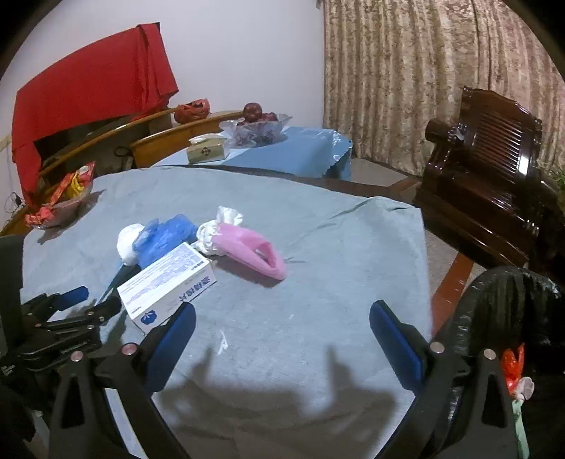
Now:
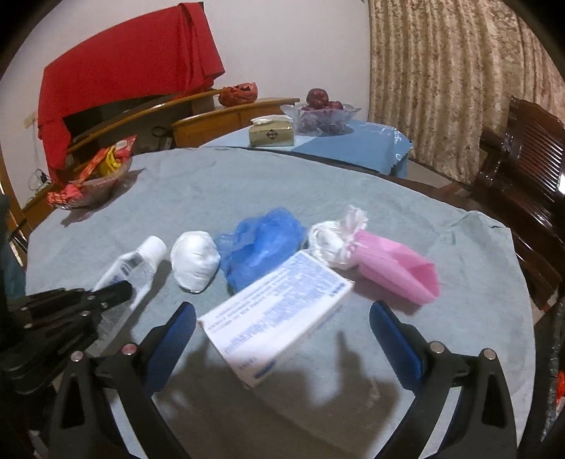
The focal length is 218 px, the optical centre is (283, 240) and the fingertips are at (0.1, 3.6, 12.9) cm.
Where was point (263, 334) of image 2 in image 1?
[148, 293]
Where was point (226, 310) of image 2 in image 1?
[132, 281]
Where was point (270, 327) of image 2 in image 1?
[152, 289]
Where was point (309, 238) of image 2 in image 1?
[197, 234]
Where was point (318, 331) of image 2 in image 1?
[189, 295]
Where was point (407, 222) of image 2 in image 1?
[294, 214]
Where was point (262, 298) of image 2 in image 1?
[152, 273]
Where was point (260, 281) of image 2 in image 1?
[154, 263]
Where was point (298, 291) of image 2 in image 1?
[173, 267]
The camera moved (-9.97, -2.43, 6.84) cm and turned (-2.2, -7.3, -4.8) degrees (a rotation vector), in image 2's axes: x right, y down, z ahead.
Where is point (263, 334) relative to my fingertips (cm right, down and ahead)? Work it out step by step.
In image 1: (148, 293)
Lens distortion: too large to triangulate
Depth ≈ 12.7 cm
Right of the camera ≈ -1.2 cm
Down from the camera ≈ 5.8 cm
From the fingertips = (right, down, depth) - fingertips = (-1.2, 5.8, 12.7) - (0.1, 3.6, 12.9) = (-1.3, 2.2, -0.2) cm
Between the fingers? no
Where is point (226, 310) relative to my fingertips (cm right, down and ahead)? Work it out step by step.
In image 1: (132, 281)
Lens distortion: too large to triangulate
Depth ≈ 14.1 cm
Right of the camera ≈ -3.9 cm
Down from the camera ≈ 4.8 cm
From the fingertips = (right, down, depth) - fingertips = (-3.9, 4.8, 14.1) - (0.1, 3.6, 12.9) = (-4.0, 1.2, 1.2) cm
Between the fingers? maybe
